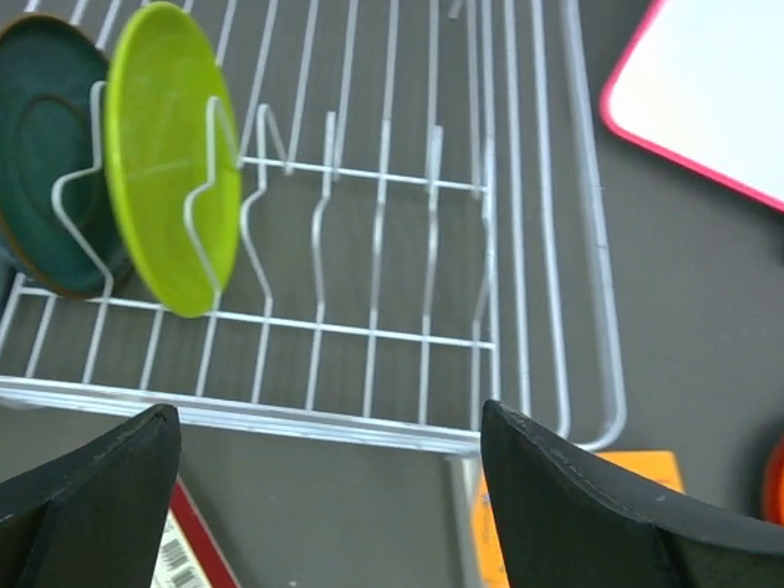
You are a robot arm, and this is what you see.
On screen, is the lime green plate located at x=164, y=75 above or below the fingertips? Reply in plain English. The lime green plate located at x=164, y=75 appears above the fingertips in the photo.
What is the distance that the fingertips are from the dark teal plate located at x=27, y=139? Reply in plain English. The gap is 21.3 centimetres.
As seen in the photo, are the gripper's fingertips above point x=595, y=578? Yes.
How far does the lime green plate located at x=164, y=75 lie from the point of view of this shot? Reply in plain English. The lime green plate located at x=164, y=75 sits about 26.2 centimetres away.
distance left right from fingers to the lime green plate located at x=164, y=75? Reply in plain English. 7.6 centimetres left or so.
